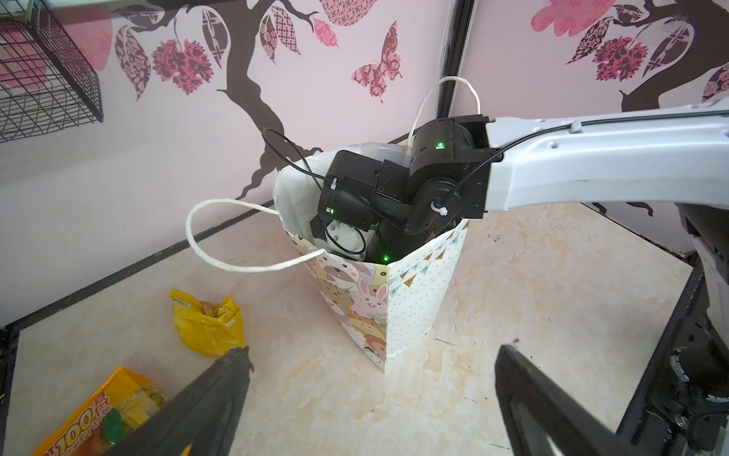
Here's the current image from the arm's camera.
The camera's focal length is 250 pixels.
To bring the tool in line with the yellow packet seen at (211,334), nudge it left.
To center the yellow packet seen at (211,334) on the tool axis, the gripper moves 9 inches left and 9 inches down.
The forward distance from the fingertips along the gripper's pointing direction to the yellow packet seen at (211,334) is 8 inches.
